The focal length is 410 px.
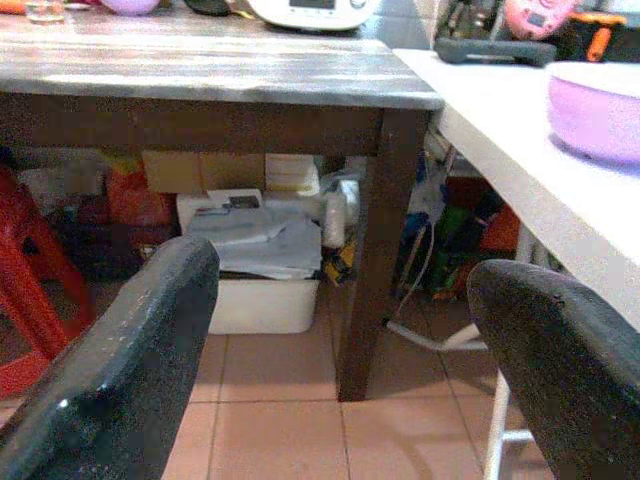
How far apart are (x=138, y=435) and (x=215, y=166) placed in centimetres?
101.9

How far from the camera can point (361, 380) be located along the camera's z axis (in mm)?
890

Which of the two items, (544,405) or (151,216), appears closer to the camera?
(544,405)

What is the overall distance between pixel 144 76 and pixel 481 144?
1.268 ft

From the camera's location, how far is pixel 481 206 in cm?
100.2

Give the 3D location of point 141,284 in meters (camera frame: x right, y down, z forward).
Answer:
(-0.034, 0.008, 0.075)

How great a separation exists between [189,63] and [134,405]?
0.558 metres

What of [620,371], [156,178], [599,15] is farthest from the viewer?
[156,178]

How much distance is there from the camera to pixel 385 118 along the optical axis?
1.709 feet

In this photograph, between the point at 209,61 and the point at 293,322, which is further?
the point at 293,322

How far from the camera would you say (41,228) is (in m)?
0.881

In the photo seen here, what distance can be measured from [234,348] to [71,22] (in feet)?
2.487

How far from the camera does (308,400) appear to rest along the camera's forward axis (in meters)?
0.920

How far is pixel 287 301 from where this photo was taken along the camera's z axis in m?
0.977

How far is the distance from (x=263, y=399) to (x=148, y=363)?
36.44 inches

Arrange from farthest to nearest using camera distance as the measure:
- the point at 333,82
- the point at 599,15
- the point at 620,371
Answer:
the point at 599,15 > the point at 333,82 > the point at 620,371

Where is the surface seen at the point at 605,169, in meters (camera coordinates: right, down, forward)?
(0.240, -0.059, 0.346)

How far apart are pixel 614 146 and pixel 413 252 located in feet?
2.470

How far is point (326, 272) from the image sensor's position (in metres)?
1.171

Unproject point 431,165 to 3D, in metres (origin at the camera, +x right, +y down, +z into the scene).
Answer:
(0.244, -0.167, 0.929)

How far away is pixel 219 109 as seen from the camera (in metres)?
0.489

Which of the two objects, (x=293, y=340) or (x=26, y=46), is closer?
(x=26, y=46)

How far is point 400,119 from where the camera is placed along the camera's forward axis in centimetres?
52.3
